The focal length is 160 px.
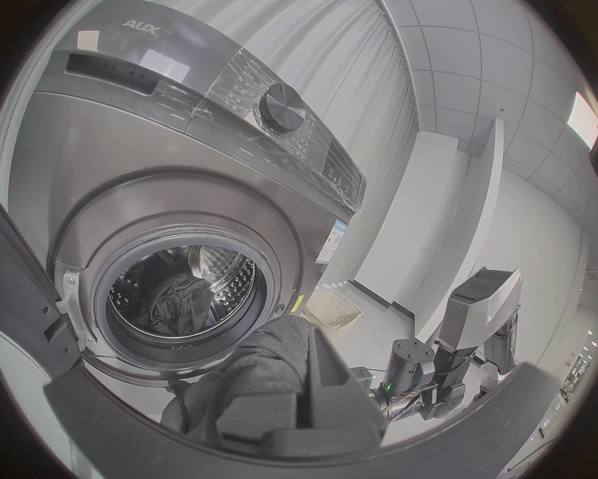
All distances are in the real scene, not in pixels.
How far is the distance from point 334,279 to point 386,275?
88.0 cm

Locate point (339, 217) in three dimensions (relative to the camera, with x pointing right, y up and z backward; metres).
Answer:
(0.092, 0.049, -0.358)

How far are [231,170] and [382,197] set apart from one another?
6.867ft

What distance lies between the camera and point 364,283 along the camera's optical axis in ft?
7.72

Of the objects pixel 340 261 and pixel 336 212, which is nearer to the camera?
pixel 336 212

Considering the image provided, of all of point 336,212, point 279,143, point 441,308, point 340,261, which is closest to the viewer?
point 279,143

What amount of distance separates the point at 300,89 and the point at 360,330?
1.81 meters

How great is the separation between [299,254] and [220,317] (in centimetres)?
30.5

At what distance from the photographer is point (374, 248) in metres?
2.31

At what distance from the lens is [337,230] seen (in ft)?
1.25

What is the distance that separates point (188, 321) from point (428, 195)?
9.128 ft

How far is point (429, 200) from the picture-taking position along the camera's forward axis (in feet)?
6.21

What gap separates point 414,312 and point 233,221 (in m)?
2.73

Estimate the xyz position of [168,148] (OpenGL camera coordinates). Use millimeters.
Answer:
(-124, 86, -116)

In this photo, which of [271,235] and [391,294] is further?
[391,294]

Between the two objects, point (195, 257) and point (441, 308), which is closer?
point (195, 257)

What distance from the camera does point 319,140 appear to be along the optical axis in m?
0.23

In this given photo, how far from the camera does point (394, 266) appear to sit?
214.0 centimetres

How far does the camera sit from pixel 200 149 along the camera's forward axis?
13.6 centimetres

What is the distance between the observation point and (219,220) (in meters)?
0.20

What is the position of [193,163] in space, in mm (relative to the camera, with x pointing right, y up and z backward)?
(-108, 77, -139)

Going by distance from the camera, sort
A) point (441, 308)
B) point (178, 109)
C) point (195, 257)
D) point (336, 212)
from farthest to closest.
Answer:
point (441, 308) → point (195, 257) → point (336, 212) → point (178, 109)

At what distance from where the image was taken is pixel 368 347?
107.6cm
